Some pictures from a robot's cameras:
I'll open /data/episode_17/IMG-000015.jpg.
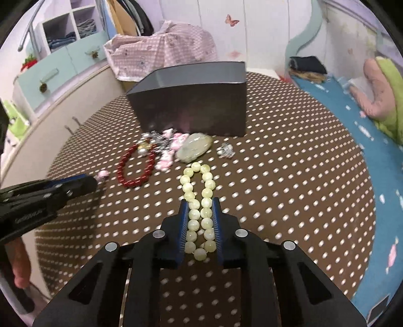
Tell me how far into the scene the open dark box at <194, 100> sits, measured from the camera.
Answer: 15.4 cm
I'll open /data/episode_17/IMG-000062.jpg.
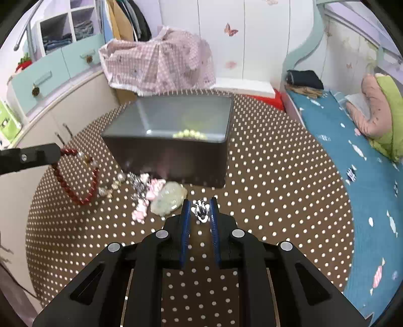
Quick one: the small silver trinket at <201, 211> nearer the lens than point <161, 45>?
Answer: yes
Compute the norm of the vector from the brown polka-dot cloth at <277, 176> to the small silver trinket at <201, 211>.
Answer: 10.4 cm
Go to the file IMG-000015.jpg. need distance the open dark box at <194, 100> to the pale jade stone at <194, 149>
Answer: 5.3 cm
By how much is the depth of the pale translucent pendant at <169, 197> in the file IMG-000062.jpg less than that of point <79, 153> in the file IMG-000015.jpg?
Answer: 6.5 cm
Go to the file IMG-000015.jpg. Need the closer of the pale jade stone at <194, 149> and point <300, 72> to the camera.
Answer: the pale jade stone at <194, 149>
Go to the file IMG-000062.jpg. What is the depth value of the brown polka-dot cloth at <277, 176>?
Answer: 17.7 cm
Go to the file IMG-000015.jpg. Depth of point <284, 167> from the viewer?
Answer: 14.5 cm
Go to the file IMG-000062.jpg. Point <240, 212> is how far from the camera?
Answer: 15.3 cm
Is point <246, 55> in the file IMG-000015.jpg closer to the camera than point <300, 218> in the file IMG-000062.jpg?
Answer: no
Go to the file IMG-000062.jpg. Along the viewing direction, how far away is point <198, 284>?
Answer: 11.0 cm
